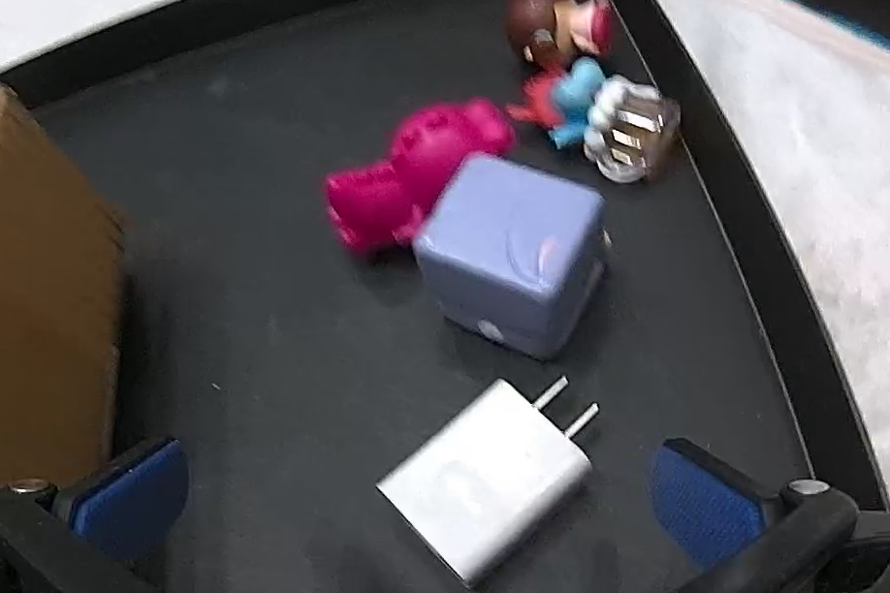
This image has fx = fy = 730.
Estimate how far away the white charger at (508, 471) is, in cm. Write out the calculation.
Physical size ~ 3.5 cm
Opposite edges: (455, 417), (548, 512)
Size in pixels = sqrt((548 - 455)**2 + (512 - 417)**2) = 133 px
Distance from the camera = focal length * physical size / size in pixels = 730 * 3.5 / 133 = 19.2 cm
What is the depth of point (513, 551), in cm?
18.3
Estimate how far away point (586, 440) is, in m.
0.196
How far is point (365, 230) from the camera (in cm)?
23.3
